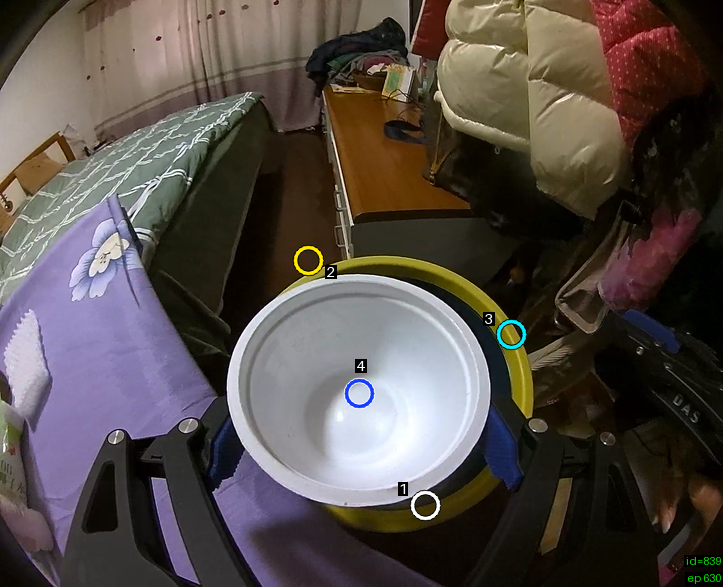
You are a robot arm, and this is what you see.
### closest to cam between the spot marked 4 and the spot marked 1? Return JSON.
{"answer": "spot marked 4"}

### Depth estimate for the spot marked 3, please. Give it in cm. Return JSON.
{"answer_cm": 21.7}

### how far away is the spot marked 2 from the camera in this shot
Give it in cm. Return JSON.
{"answer_cm": 131.0}

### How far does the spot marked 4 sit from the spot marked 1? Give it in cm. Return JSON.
{"answer_cm": 11.5}

